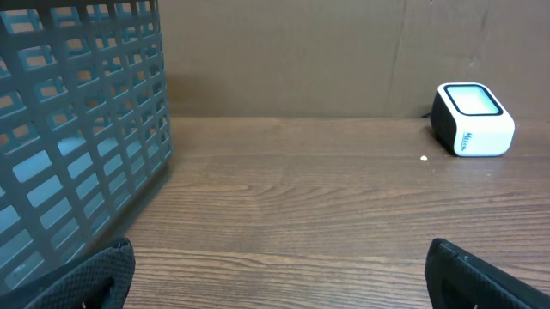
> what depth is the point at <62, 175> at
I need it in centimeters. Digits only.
22.2
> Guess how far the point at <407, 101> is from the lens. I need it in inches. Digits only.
22.8
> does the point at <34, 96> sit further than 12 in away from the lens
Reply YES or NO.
NO.
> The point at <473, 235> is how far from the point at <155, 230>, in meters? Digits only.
0.369
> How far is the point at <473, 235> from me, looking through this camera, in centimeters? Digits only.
31.3
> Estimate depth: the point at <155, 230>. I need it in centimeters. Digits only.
33.4
